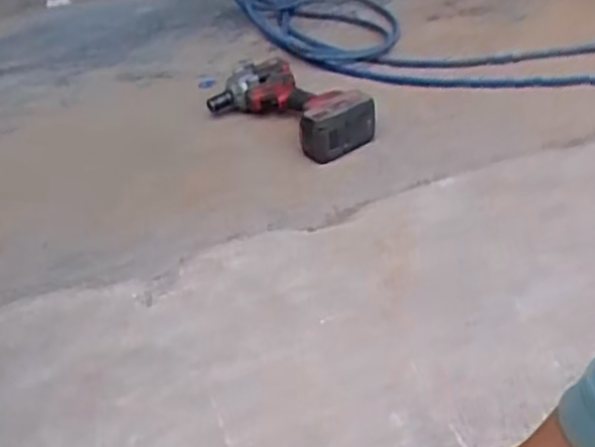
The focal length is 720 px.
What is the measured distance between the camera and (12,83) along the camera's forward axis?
132.2 centimetres

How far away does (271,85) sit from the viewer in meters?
1.214

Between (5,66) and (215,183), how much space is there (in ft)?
1.931

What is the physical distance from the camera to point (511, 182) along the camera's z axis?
41.31 inches

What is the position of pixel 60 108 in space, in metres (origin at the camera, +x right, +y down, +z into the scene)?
(-0.411, -0.200, 1.241)

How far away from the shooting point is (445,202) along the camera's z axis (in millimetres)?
1021

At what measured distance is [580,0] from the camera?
1.519 metres

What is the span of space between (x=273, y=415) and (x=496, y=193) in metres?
0.466

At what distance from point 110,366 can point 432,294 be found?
399 millimetres

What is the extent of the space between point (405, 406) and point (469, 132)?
504 millimetres

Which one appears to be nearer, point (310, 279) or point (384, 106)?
point (310, 279)

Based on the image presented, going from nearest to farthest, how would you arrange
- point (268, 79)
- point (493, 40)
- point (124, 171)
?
point (124, 171)
point (268, 79)
point (493, 40)

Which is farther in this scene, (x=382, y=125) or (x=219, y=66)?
(x=219, y=66)

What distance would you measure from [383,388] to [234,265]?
0.831 ft

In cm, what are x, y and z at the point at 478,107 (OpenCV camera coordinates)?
(30.1, -19.3, 120.2)

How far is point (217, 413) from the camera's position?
79.0 cm

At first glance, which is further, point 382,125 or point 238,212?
point 382,125

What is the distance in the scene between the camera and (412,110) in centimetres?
115.9

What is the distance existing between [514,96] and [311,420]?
0.703 meters

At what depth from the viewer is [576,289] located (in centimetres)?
93.1

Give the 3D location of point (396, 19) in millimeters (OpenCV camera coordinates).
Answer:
(196, -406, 1436)

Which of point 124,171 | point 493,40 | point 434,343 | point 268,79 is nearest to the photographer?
point 434,343

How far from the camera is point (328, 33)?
4.752 ft
